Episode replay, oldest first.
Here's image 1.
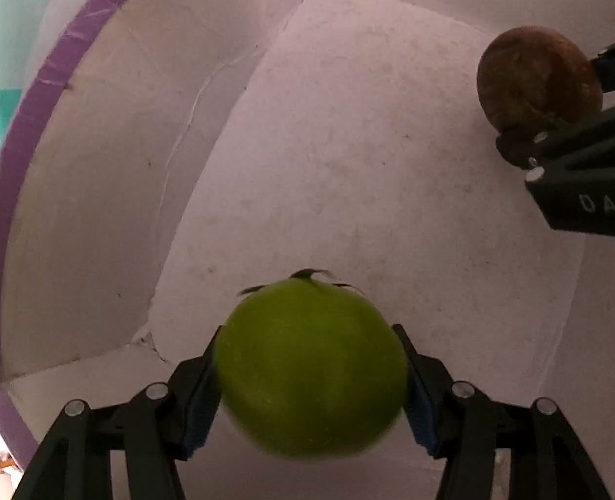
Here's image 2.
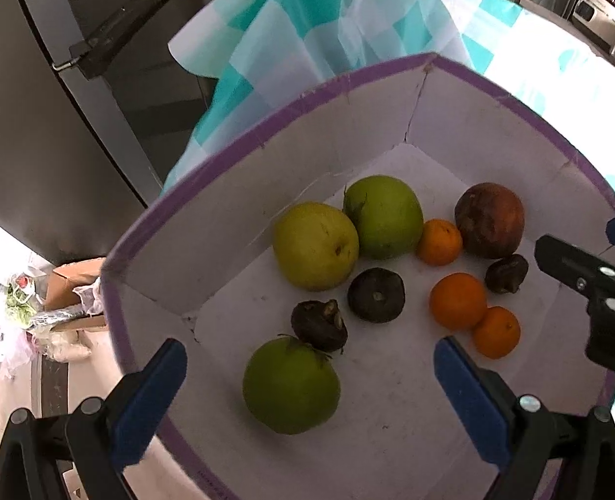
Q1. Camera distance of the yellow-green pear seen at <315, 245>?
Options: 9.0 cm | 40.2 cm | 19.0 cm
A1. 19.0 cm

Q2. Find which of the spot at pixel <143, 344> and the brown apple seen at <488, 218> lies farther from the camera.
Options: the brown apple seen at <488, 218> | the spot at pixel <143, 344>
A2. the brown apple seen at <488, 218>

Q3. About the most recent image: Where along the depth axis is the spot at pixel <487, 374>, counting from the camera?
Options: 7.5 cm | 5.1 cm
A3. 7.5 cm

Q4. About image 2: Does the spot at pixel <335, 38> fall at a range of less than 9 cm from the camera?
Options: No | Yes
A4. No

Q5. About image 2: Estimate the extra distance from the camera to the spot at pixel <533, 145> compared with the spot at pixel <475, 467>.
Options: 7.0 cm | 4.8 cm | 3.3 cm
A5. 4.8 cm

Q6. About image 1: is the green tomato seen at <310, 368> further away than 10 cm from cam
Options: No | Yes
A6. No

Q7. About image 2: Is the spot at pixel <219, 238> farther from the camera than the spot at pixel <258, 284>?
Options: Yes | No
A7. No

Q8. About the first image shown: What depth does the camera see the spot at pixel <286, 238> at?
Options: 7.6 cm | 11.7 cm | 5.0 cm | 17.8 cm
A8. 17.8 cm

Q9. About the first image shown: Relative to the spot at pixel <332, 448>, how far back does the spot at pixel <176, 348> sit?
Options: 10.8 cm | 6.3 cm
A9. 10.8 cm

